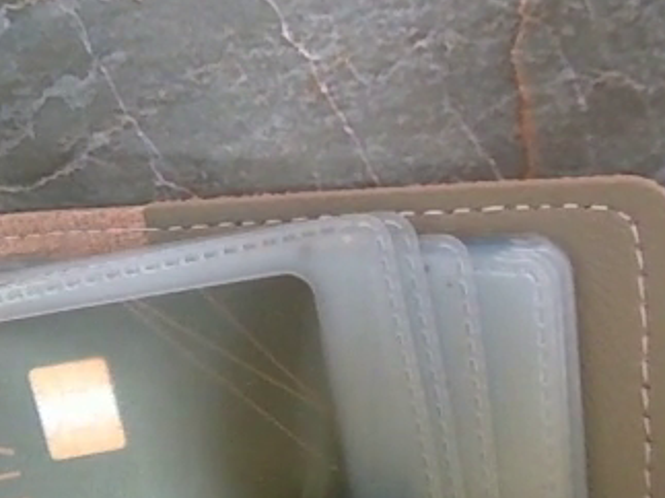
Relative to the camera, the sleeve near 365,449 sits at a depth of 0.085 m.
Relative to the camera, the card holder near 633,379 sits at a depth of 0.083 m.
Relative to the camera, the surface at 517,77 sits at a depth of 0.080 m.
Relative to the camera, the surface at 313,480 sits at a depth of 0.087 m.
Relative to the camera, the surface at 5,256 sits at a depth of 0.103 m.
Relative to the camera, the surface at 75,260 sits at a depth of 0.091 m.
